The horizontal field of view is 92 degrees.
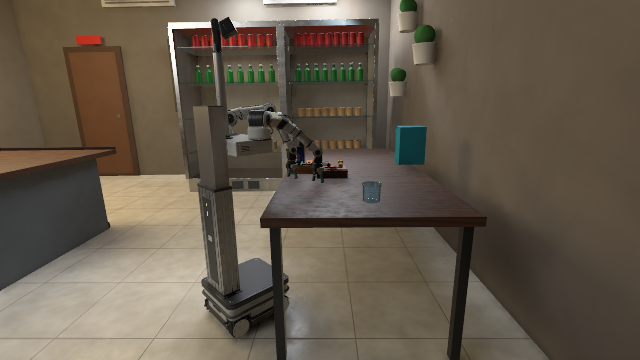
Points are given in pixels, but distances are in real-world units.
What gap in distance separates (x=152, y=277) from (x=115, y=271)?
1.248 feet

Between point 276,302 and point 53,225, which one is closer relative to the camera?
point 276,302

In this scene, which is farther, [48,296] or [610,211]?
[48,296]

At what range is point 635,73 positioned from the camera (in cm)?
117.8

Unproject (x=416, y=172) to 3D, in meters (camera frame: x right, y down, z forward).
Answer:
(0.735, -0.057, 2.353)

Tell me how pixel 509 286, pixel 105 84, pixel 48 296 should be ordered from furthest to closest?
pixel 105 84 → pixel 48 296 → pixel 509 286

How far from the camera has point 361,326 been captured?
1.917 meters

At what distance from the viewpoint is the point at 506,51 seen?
2.014 metres

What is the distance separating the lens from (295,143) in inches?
220.40

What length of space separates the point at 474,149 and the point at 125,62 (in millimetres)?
6248

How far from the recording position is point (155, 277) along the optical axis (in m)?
2.503

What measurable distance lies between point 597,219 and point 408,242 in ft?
5.934

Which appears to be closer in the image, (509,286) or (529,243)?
(529,243)

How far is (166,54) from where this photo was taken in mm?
5765

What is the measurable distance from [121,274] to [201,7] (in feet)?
16.221

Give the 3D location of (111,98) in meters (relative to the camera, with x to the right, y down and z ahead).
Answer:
(-3.983, -1.557, 5.899)

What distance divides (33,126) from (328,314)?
711.5 cm

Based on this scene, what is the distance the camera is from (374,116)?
4641 millimetres

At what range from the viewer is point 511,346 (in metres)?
1.743

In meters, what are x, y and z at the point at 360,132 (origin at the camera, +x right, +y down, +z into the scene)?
(0.725, -0.851, 5.531)

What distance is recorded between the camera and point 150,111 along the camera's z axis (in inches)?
236.91

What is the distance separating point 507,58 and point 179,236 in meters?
3.310

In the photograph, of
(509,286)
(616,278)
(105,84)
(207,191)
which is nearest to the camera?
(616,278)
